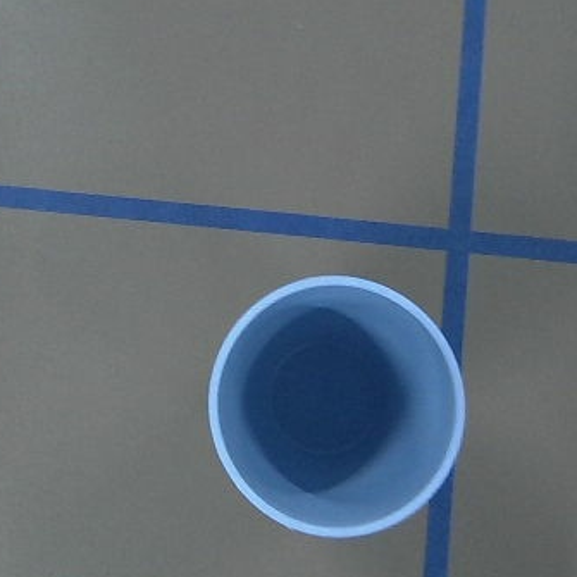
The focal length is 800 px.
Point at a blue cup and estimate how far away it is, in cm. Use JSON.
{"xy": [336, 393], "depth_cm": 35.0}
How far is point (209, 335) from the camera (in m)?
0.36
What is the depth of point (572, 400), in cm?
35.0
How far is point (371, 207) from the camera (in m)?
0.36
